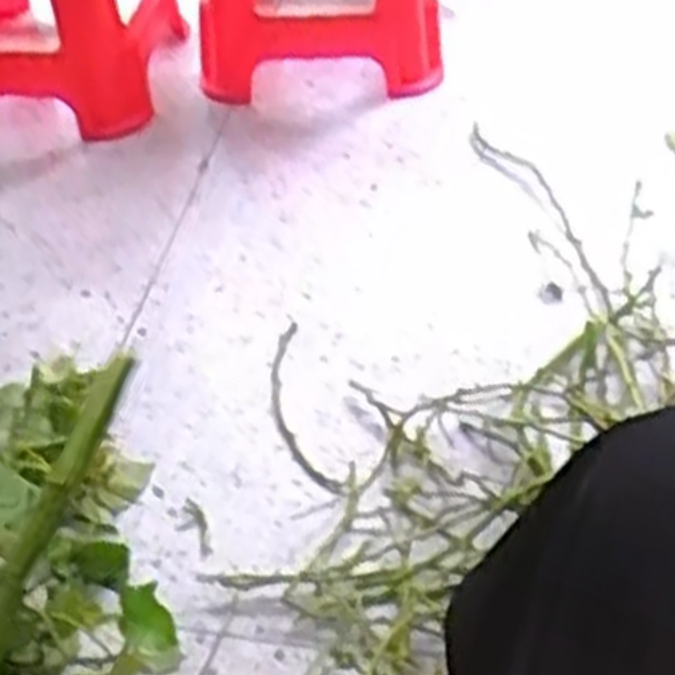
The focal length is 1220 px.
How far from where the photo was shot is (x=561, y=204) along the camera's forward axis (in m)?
1.458

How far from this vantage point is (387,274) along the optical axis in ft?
4.659

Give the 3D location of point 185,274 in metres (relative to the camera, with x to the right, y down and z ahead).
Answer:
(-0.177, -0.073, 1.418)

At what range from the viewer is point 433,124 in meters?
1.562

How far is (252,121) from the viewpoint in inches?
64.53

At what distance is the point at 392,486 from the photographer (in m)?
1.174

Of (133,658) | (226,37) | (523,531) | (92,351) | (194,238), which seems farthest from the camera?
(226,37)

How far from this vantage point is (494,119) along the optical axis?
5.102ft

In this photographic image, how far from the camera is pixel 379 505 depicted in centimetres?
116.5

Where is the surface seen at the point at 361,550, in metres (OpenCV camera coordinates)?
(0.022, 0.191, 1.097)

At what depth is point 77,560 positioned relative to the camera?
1084mm

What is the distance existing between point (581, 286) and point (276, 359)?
34.5 centimetres

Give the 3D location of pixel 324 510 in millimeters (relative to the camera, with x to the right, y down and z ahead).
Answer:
(-12, 162, 1146)

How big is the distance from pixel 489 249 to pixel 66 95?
591 millimetres

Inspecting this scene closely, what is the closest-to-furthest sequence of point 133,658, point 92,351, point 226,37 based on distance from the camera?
1. point 133,658
2. point 92,351
3. point 226,37

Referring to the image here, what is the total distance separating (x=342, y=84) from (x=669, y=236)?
0.523 metres

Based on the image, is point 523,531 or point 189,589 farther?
point 189,589

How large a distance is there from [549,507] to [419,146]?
950 millimetres

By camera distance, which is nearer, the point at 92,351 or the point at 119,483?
the point at 119,483

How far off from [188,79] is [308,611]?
88.5cm

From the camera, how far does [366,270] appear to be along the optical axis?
1.428 meters

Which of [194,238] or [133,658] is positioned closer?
[133,658]

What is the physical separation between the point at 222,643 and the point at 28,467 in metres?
0.234
